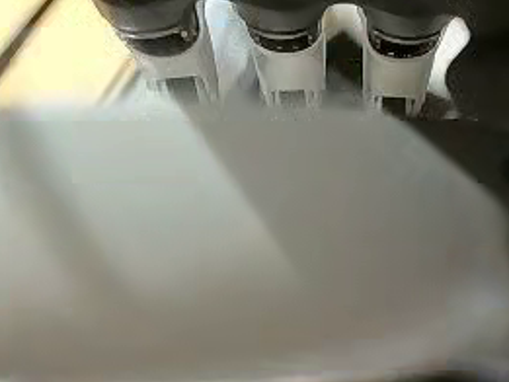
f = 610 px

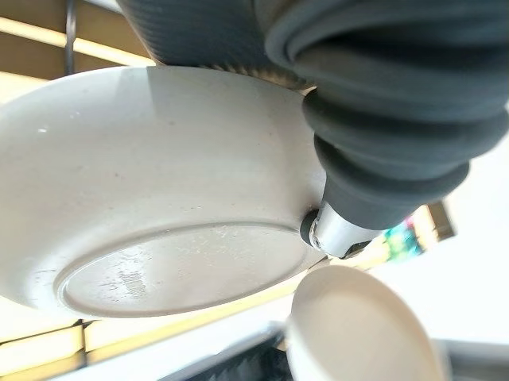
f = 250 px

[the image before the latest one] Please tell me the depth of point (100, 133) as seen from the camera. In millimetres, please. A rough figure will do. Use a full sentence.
Point (100, 133) lies at roughly 88 mm from the camera.
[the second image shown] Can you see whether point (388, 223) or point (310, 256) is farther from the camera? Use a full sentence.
Of point (388, 223) and point (310, 256), the more distant from the viewpoint is point (310, 256).
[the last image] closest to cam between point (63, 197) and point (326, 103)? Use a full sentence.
Out of point (63, 197) and point (326, 103), closest to the camera is point (326, 103).
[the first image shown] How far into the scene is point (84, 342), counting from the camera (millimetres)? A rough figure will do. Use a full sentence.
The depth of point (84, 342) is 96 mm.
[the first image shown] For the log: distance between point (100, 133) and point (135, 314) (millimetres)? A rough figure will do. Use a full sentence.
Between point (100, 133) and point (135, 314), the distance is 27 mm.
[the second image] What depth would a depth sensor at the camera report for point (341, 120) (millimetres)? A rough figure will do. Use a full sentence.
The distance from the camera to point (341, 120) is 60 mm.
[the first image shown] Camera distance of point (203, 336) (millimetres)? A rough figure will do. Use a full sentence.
Point (203, 336) sits 96 mm from the camera.
